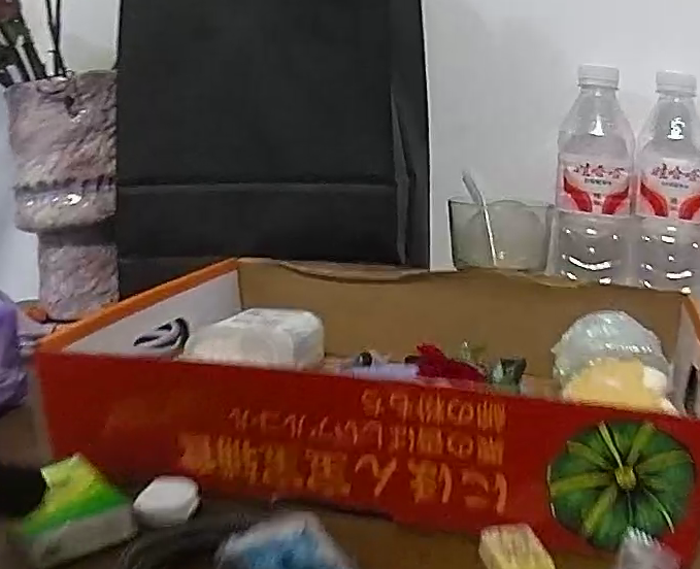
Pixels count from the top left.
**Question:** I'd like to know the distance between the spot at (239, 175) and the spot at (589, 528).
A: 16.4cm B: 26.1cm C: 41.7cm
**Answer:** C

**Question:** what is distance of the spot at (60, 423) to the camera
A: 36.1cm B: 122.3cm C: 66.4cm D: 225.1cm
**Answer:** A

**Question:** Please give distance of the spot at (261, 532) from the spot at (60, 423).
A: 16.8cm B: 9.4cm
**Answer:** A

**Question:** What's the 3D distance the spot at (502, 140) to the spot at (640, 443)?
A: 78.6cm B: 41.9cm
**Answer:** B

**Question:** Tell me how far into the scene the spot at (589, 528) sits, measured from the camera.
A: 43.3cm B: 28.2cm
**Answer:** B

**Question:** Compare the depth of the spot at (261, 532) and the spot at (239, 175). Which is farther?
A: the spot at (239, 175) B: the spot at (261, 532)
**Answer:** A

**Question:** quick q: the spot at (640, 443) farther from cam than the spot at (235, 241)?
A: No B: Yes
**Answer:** A

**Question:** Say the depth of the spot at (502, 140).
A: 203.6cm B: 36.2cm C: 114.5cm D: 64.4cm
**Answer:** D

